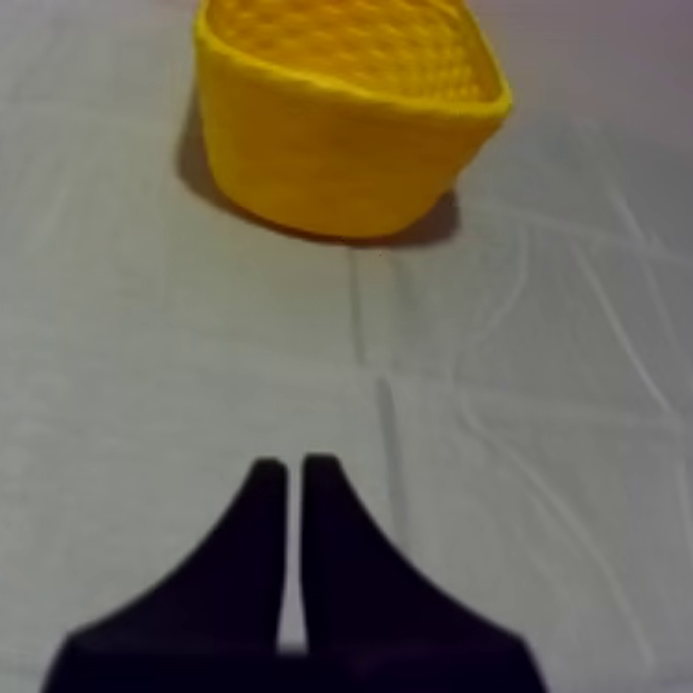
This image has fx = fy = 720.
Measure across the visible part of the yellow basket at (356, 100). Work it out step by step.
Actual span ≈ 15.8 cm
Opposite edges: (203, 118), (502, 118)
Apparent span = 502 − 203 = 299 px
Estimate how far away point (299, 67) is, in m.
0.500
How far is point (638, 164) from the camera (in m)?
0.612
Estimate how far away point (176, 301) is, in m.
0.349
